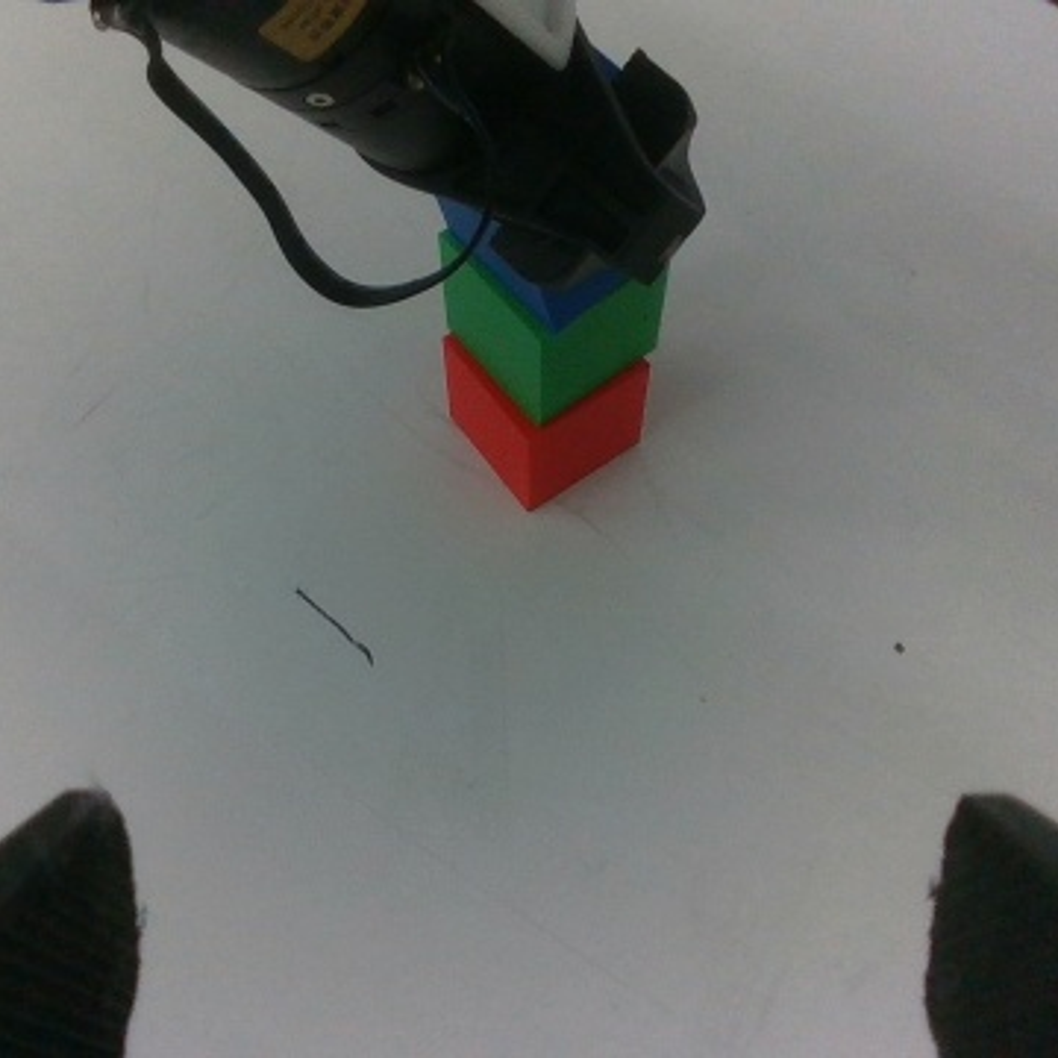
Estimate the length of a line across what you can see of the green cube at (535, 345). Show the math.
True span ≈ 6.0 cm
Opposite edges: (458, 340), (646, 354)
Apparent span = √((646 - 458)² + (354 - 340)²) = 189 px
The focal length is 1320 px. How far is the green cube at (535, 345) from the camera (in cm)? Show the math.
Distance = focal length × true span / apparent span = 1320 × 6.0 / 189 = 41.9 cm
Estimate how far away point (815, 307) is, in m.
0.50
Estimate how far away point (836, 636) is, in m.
0.44
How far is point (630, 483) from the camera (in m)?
0.47
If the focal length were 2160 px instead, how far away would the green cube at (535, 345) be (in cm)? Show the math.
Distance = focal length × true span / apparent span = 2160 × 6.0 / 189 = 68.6 cm
